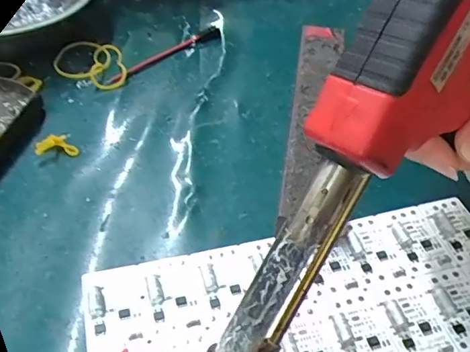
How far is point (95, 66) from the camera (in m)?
0.342
